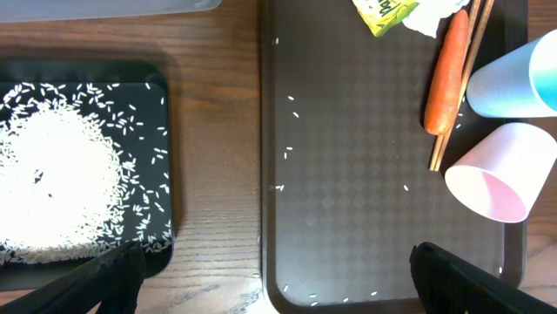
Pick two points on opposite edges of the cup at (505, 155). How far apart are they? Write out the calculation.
Actual size: about 10.2 cm
Edge pixels: (477, 213), (522, 123)
Apparent size = sqrt((522 - 477)^2 + (213 - 123)^2) = 101 px
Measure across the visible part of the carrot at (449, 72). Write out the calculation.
Actual size: about 2.6 cm
Edge pixels: (435, 70), (461, 74)
Apparent size = sqrt((461 - 435)^2 + (74 - 70)^2) = 26 px
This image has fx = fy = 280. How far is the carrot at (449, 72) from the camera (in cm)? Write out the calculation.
Distance from the camera = focal length * actual size / apparent size = 280 * 2.6 / 26 = 28.0 cm
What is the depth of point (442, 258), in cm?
8.0
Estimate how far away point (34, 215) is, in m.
0.26
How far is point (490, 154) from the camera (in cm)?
26.8
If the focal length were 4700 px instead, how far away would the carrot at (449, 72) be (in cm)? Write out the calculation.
Distance from the camera = focal length * actual size / apparent size = 4700 * 2.6 / 26 = 470.0 cm
